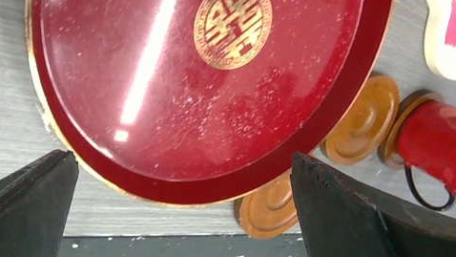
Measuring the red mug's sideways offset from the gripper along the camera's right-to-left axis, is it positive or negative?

Negative

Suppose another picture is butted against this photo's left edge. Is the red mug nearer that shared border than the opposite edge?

No

